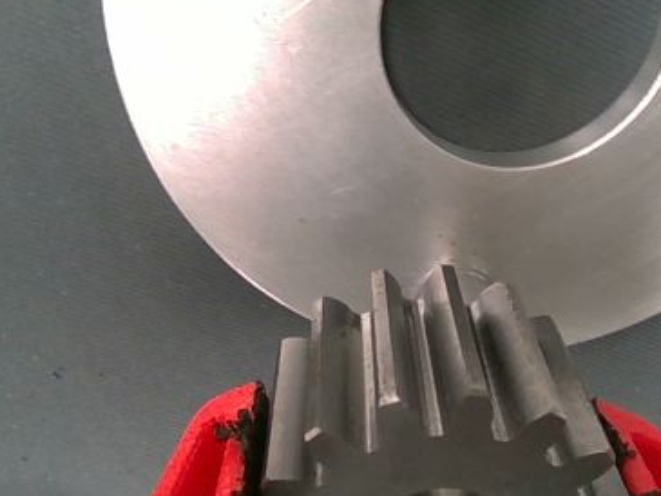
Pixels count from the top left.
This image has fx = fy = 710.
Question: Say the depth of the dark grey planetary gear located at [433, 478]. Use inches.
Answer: Close to 2.9 inches.

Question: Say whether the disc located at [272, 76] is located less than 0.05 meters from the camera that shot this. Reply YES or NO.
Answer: NO

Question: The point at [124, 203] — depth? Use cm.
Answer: 13.2 centimeters.

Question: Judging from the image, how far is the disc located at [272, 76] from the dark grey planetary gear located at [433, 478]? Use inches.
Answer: Just about 2.7 inches.

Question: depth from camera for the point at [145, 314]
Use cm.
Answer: It's about 14.5 centimeters away.

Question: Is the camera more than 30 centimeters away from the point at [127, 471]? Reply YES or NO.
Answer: NO

